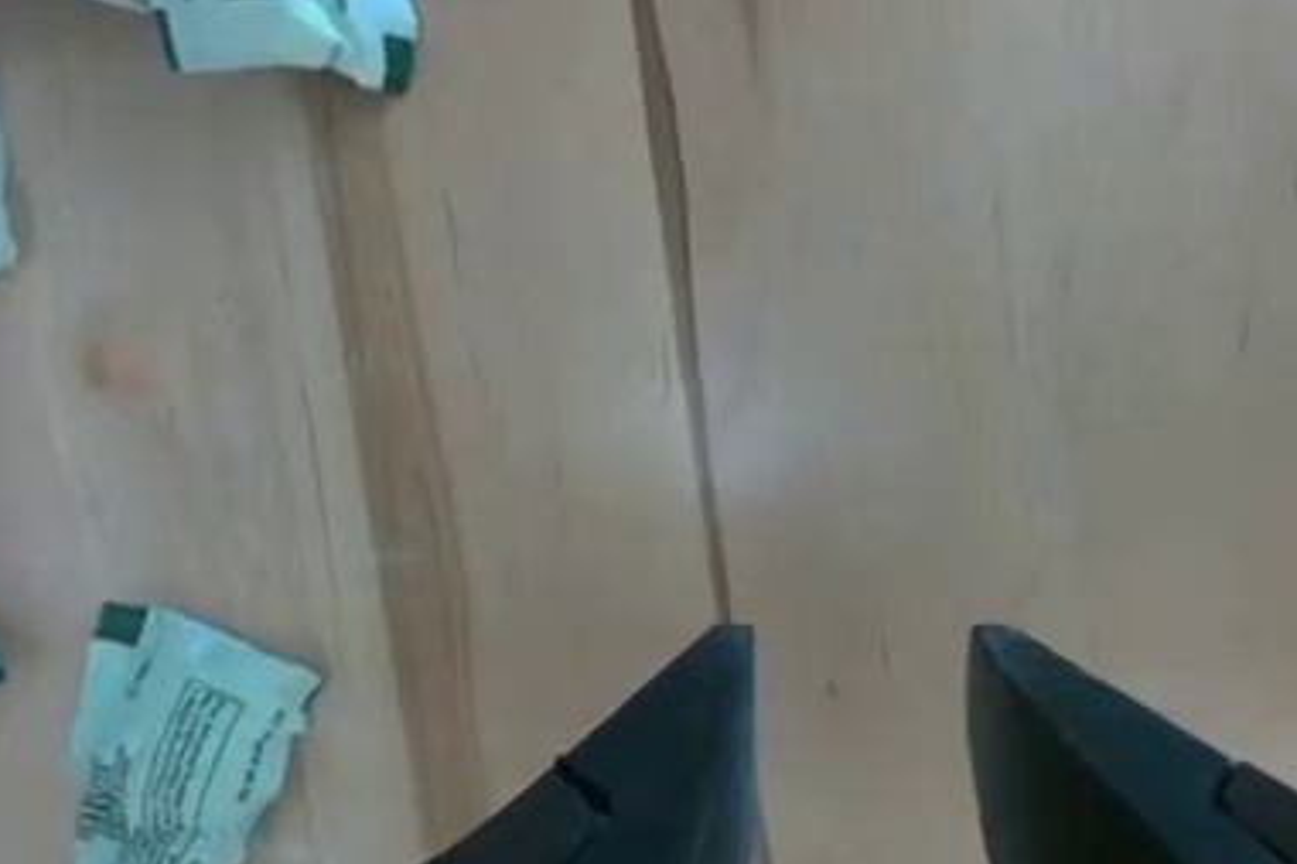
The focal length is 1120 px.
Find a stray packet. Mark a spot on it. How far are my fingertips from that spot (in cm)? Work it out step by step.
Where the fingertips would meet: at (884, 690), depth ≈ 10.9 cm
Stray packet: at (189, 725), depth ≈ 14.0 cm
Forward = object depth − fingertip depth = 14.0 − 10.9 = 3.1 cm
Right of the fingertips ≈ -8.5 cm
Down from the fingertips ≈ 1.0 cm
Distance = √(forward² + right² + down²) = √(3.1² + (-8.5)² + 1.0²) = 9.1 cm
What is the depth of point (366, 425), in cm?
14.1
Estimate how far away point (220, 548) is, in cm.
14.5
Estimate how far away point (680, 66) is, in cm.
13.3
